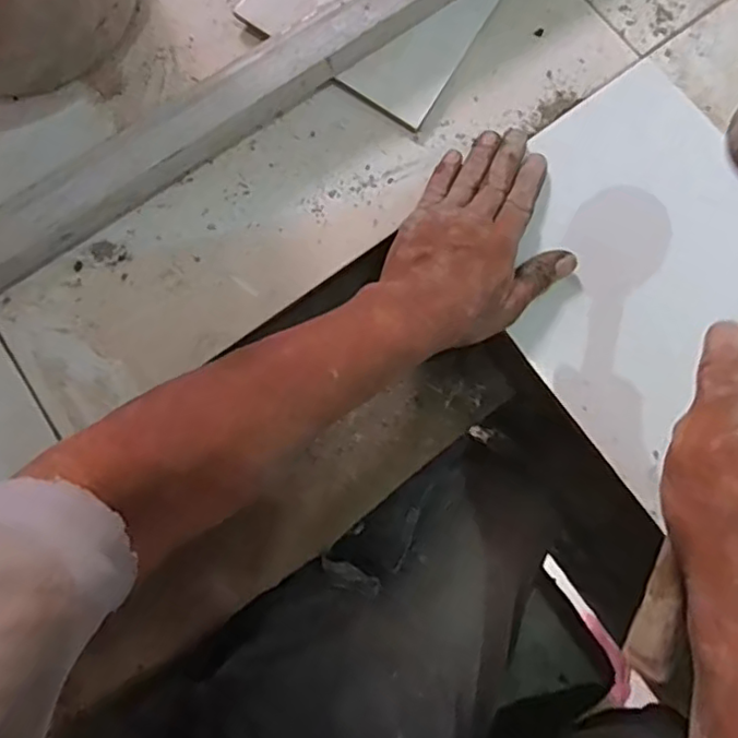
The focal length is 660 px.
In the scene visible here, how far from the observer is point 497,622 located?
51.6 centimetres

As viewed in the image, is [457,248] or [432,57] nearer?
[457,248]

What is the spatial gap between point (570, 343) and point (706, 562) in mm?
194

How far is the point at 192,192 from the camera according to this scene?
455 millimetres

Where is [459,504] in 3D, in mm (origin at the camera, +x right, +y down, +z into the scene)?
(65, 96, 517)

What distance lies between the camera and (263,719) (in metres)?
0.453

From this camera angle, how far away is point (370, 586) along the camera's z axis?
48.7 centimetres

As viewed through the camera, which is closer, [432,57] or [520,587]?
[432,57]

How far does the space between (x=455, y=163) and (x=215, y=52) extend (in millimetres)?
203

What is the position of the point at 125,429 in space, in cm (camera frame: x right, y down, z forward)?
(-11.8, 2.7, 32.0)

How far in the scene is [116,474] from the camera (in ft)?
1.011

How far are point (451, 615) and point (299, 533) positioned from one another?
12.0 centimetres

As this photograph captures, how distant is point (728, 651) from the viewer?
0.922 feet

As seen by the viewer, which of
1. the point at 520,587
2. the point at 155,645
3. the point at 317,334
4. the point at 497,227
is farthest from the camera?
the point at 520,587

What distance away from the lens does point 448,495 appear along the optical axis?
1.705 ft

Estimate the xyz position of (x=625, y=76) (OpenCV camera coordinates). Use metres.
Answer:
(0.189, -0.217, 0.464)

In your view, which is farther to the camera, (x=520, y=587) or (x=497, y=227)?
(x=520, y=587)

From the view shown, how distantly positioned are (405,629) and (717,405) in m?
0.278

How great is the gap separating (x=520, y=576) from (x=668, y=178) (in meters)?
0.305

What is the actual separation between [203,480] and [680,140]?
0.380m

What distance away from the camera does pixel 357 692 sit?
46.8cm

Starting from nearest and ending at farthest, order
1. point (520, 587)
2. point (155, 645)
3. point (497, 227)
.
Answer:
1. point (497, 227)
2. point (155, 645)
3. point (520, 587)

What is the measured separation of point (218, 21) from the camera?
467 millimetres
